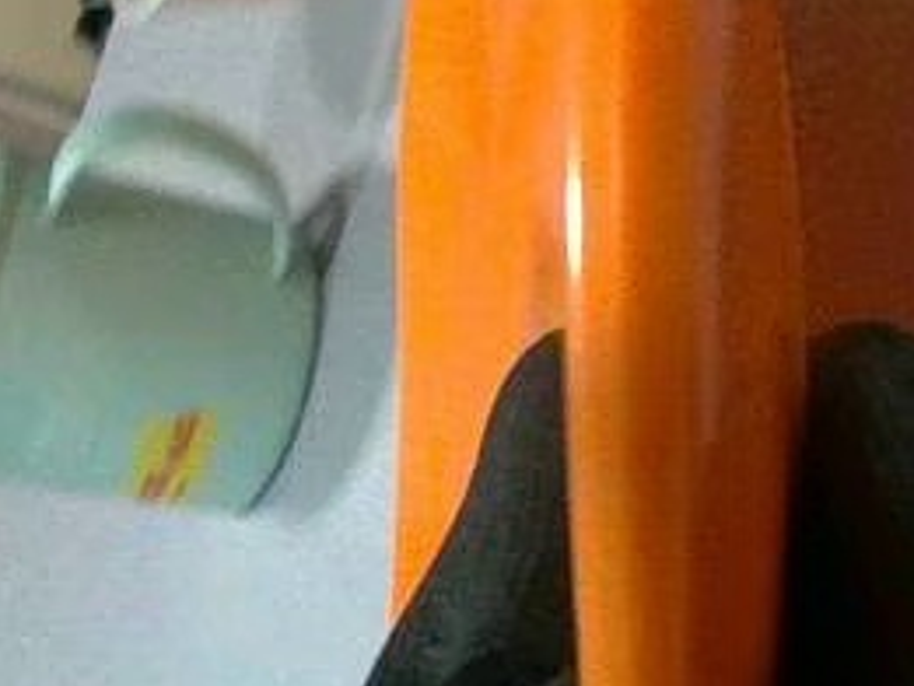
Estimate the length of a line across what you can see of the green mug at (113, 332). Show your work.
Actual span ~ 8.4 cm
Edge pixels: (100, 491), (133, 111)
Apparent span = sqrt((133 - 100)**2 + (491 - 111)**2) = 381 px
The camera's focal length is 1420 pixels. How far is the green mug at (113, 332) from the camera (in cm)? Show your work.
Depth = focal length * actual span / apparent span = 1420 * 8.4 / 381 = 31.3 cm
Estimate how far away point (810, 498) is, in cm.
7.3
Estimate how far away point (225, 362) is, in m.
0.323
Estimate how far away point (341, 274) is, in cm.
33.7
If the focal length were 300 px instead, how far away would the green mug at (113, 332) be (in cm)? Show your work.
Depth = focal length * actual span / apparent span = 300 * 8.4 / 381 = 6.6 cm
